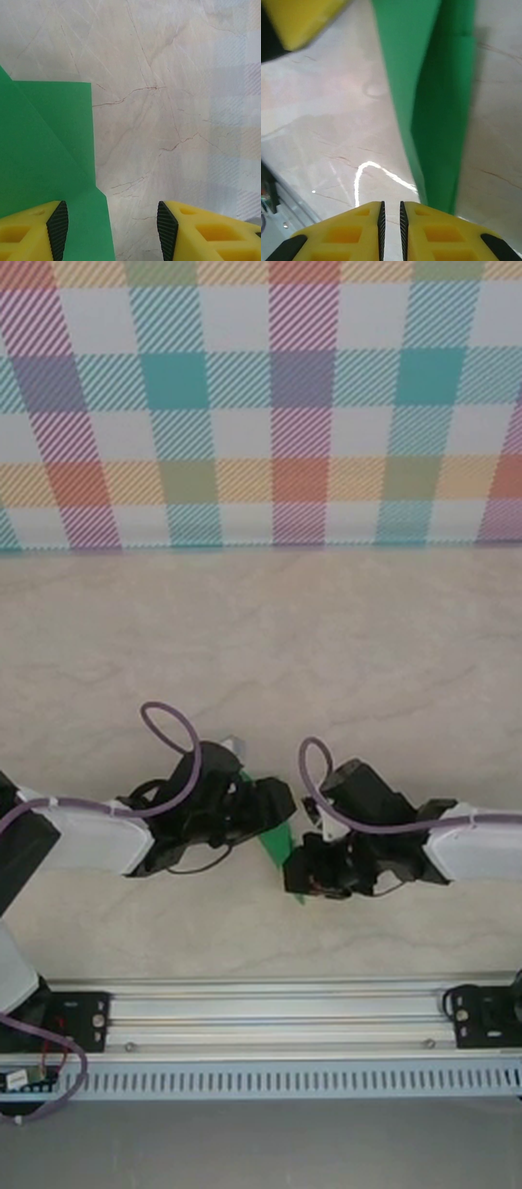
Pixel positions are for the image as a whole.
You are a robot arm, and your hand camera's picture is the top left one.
[request] does the gripper need to shift left to line up with the folded bright-green paper sheet seen at <20, 152>
[reply] Yep
[request] I'd like the distance from the camera to the folded bright-green paper sheet seen at <20, 152>. In cm, please. Just the number.
[reply] 8.1
